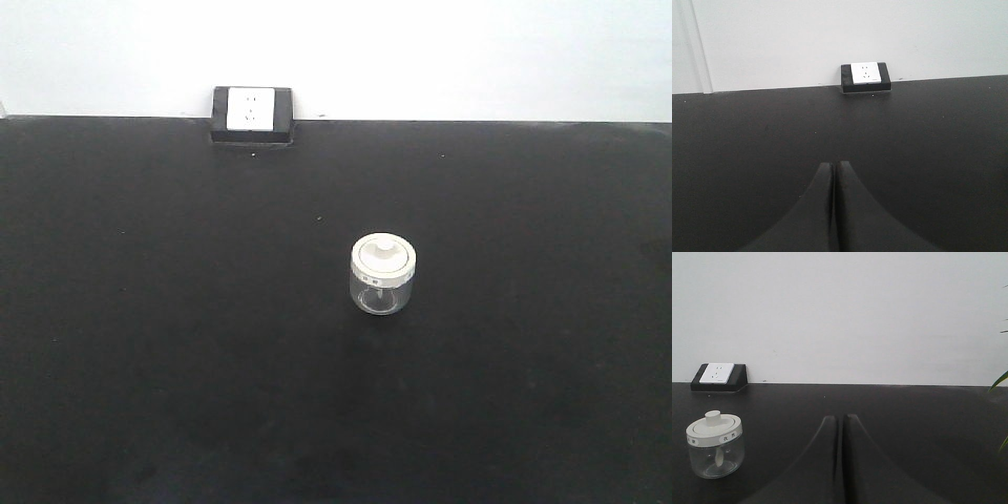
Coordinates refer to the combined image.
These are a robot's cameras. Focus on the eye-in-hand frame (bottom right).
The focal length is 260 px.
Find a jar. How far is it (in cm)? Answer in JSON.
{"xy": [715, 444], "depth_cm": 38.8}
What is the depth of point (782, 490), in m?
0.066
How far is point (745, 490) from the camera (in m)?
0.385
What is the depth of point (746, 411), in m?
0.661
